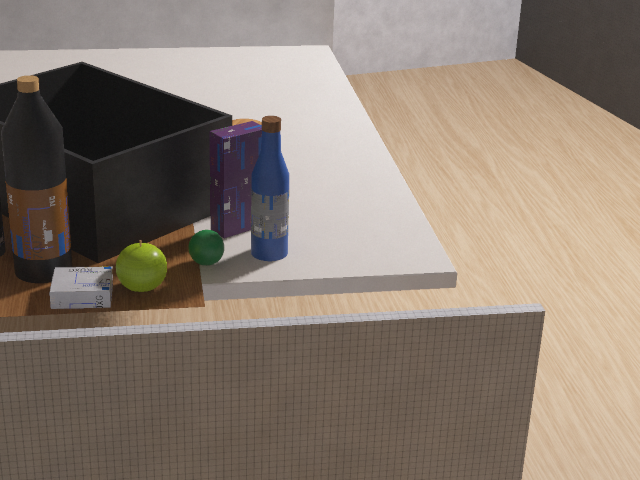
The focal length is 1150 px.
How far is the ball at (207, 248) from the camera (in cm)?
180.7
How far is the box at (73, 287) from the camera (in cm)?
165.1
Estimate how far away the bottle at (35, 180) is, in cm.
175.3
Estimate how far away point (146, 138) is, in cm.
209.9
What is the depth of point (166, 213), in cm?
189.1
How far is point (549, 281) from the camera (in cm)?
330.4
